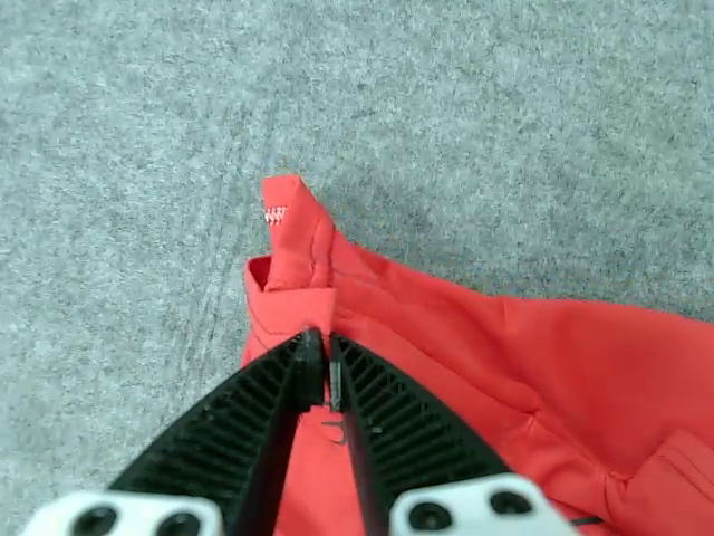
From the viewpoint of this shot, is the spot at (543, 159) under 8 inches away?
no
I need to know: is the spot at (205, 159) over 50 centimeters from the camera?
no
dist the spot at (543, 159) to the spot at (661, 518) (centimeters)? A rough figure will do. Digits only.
16
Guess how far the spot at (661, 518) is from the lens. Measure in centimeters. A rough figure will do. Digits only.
19
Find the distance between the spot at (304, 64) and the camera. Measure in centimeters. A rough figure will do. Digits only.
25
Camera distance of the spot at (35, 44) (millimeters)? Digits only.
248
